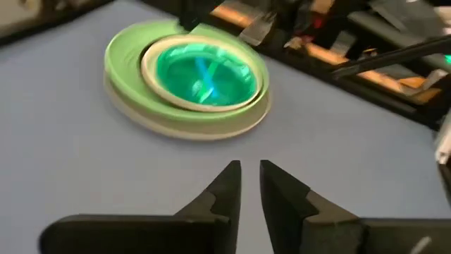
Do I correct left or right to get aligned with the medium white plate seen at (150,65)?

It's left for the medium white plate seen at (150,65).

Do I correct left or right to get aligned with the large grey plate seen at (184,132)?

It's left for the large grey plate seen at (184,132).

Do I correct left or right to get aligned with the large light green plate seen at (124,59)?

It's left for the large light green plate seen at (124,59).

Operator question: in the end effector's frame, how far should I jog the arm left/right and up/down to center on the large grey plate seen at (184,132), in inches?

To line the gripper up with the large grey plate seen at (184,132) in its own frame, it should move 2.6 in to the left and 2.0 in down.

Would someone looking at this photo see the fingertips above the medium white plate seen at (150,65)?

No.

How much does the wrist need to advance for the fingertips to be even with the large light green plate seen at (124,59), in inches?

About 10.4 in along the axis.

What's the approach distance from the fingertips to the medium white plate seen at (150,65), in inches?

Something like 10.3 in.

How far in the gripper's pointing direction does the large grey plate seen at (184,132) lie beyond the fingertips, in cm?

The large grey plate seen at (184,132) is 18.3 cm ahead.

